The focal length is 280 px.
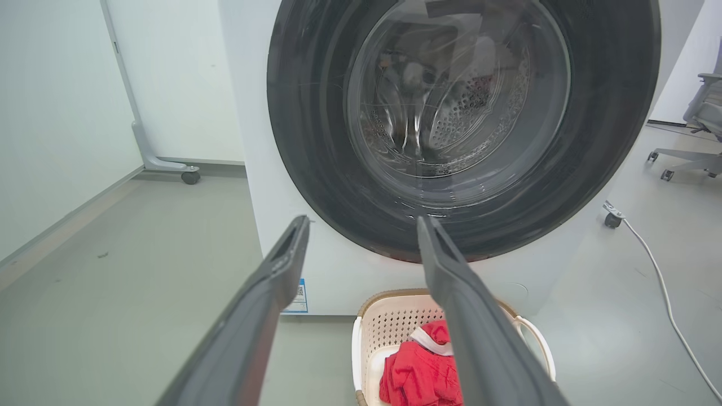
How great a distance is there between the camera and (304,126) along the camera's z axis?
349 mm

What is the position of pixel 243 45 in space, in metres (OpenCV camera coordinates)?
(-0.141, -0.201, 0.317)

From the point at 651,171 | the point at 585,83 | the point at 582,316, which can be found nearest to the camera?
the point at 585,83

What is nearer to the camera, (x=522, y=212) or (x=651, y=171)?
(x=522, y=212)

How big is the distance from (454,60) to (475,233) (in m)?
0.249

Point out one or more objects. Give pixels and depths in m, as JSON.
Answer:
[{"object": "basket", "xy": [389, 330], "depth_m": 0.514}]

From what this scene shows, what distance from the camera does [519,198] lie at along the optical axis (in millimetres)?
414

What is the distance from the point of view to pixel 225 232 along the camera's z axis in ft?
2.646

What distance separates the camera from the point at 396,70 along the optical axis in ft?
1.171

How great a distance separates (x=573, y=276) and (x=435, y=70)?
30.18 inches

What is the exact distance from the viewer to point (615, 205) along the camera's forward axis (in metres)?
1.180

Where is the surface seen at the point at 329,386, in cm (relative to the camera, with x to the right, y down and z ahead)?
(-6.1, 30.9, 49.2)

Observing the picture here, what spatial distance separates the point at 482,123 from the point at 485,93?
43 millimetres

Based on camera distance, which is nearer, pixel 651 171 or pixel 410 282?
pixel 410 282

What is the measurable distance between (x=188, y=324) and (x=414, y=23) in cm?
66.4

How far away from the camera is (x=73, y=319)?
0.532 m

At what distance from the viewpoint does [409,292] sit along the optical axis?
0.499m

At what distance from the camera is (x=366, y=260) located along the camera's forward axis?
0.499 meters
